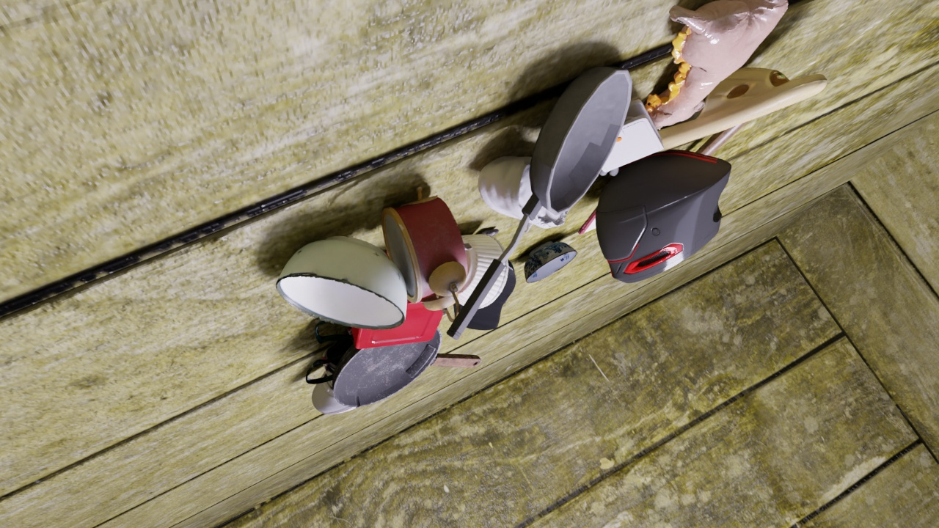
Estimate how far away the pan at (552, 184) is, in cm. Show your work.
Endpoints: (595, 67), (461, 333)
Real size: about 33.8 cm
Size in the image = sqrt((595 - 461)^2 + (333 - 67)^2) = 298 px
Focal length: about 670 px
Distance = focal length * real size / size in the image = 670 * 33.8 / 298 = 76.0 cm
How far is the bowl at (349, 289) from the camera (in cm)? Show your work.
Endpoints: (281, 272), (407, 304)
Real size: about 15.3 cm
Size in the image = sqrt((407 - 281)^2 + (304 - 272)^2) = 130 px
Distance = focal length * real size / size in the image = 670 * 15.3 / 130 = 78.9 cm
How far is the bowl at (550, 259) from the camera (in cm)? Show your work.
Endpoints: (526, 280), (576, 251)
Real size: about 11.4 cm
Size in the image = sqrt((576 - 526)^2 + (280 - 251)^2) = 58 px
Distance = focal length * real size / size in the image = 670 * 11.4 / 58 = 131.7 cm
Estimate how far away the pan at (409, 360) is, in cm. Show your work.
Endpoints: (350, 406), (473, 355)
Real size: about 23.3 cm
Size in the image = sqrt((473 - 350)^2 + (406 - 355)^2) = 133 px
Distance = focal length * real size / size in the image = 670 * 23.3 / 133 = 117.4 cm
